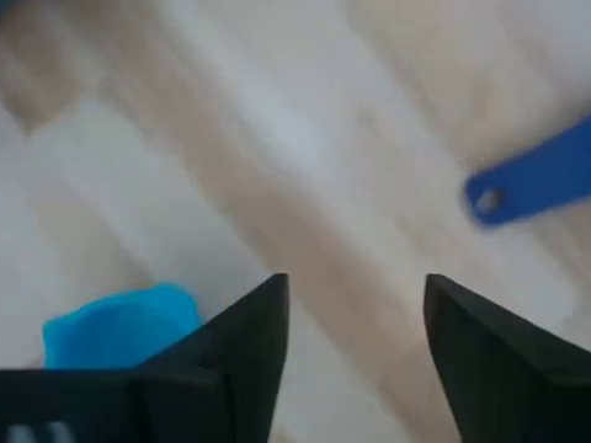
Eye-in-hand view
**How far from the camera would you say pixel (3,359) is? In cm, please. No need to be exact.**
18 centimeters

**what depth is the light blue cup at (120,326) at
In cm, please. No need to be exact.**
15 centimeters

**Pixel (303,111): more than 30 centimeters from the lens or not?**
no

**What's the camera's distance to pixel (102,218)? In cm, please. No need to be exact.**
18 centimeters

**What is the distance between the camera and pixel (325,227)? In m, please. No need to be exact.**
0.19 meters

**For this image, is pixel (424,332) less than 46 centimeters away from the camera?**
yes

